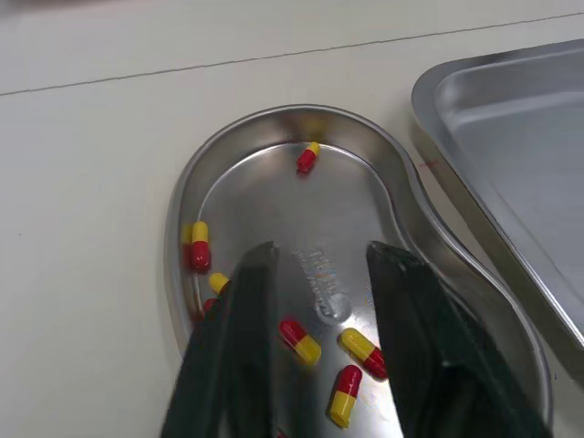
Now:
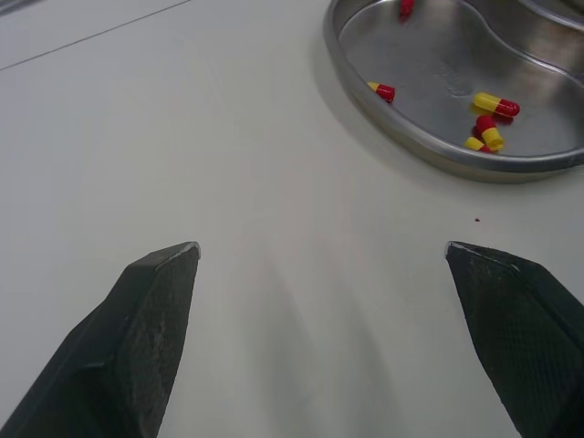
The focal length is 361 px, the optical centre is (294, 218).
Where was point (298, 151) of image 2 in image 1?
[92, 363]
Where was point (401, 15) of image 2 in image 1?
[299, 171]
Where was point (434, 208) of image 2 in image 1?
out of view
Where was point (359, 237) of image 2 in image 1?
out of view
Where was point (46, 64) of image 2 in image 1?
out of view
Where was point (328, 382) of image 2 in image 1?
out of view
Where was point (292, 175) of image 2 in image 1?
[64, 406]
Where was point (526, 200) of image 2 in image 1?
out of view
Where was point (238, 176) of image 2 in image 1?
out of view
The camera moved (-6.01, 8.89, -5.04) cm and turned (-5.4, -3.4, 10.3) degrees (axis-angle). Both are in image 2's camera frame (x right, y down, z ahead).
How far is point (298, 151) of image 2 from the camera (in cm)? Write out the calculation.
Same point in image 1: (92, 363)
Lens distortion: small
With the camera's turn undone = (92, 363) rotated by (5.4, 3.4, -10.3) degrees = (150, 351)
Disparity in y = 351 - 151 = 200 px
Pixels from centre = 351 - 218 = 133 px
Depth = (focal length * move down - pixels from centre * move ahead) / disparity = (361 * 8.89 - 133 * (-5.04)) / 200 = (3209.29 - (-670.32)) / 200 = 3879.61 / 200 = 19.4 cm
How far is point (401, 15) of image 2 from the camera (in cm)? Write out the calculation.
Same point in image 1: (299, 171)
Lens distortion: small
With the camera's turn undone = (299, 171) rotated by (5.4, 3.4, -10.3) degrees = (309, 134)
Disparity in y = 134 - 15 = 119 px
Pixels from centre = 134 - 218 = -84 px
Depth = (focal length * move down - pixels from centre * move ahead) / disparity = (361 * 8.89 - (-84) * (-5.04)) / 119 = (3209.29 - 423.36) / 119 = 2785.93 / 119 = 23.4 cm
